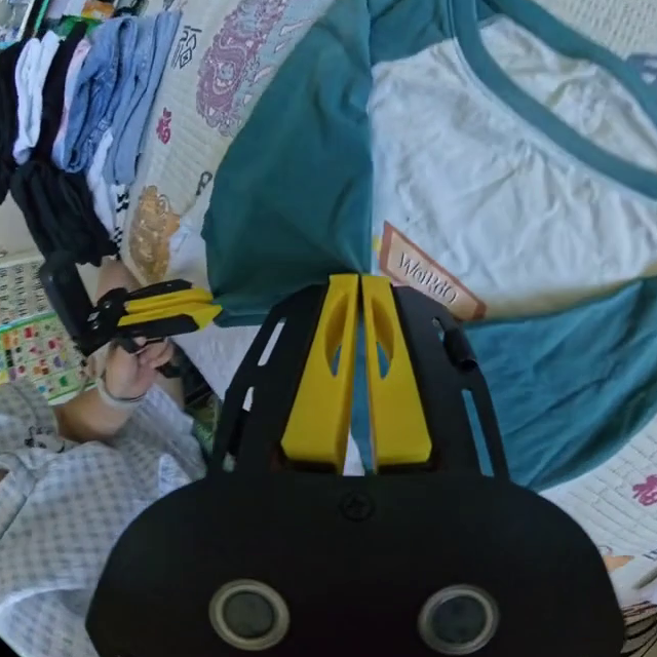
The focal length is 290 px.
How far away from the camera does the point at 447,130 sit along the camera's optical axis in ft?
0.391

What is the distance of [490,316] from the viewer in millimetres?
143

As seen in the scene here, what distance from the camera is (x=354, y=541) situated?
4.5 cm

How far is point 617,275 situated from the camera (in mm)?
97

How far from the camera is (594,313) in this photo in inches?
4.20

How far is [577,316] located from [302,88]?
217 millimetres

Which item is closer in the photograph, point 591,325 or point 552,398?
point 591,325

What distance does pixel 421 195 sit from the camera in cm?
14.1

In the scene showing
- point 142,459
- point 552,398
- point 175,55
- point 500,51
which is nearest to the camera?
point 500,51

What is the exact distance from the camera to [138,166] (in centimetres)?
33.1

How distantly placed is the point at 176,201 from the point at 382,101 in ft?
0.871

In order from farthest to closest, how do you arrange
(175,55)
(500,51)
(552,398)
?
(175,55) > (552,398) > (500,51)

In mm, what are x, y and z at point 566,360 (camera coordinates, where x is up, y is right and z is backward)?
(-23, 127, -124)

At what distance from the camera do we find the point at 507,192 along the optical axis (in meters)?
0.115

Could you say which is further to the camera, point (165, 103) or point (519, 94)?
point (165, 103)

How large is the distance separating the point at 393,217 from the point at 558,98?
4.55 inches

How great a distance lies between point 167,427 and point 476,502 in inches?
20.60

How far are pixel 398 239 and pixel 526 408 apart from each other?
129 mm

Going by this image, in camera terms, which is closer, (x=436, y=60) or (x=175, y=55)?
(x=436, y=60)

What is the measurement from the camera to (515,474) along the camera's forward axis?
0.166 m

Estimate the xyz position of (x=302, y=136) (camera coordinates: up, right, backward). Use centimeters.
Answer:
(12.4, -2.0, -16.2)

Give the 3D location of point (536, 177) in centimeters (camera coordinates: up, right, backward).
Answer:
(7.1, 10.1, -10.4)
